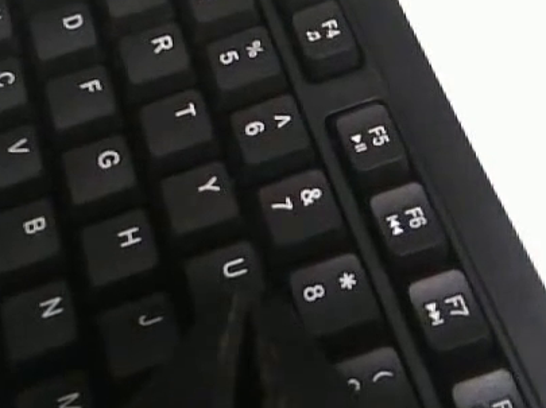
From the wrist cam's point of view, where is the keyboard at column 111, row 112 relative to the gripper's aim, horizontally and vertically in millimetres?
left by 29 / up by 38

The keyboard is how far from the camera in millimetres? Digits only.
149

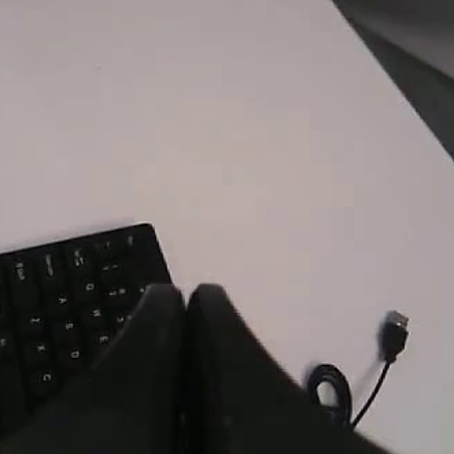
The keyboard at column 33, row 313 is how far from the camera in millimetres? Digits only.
427

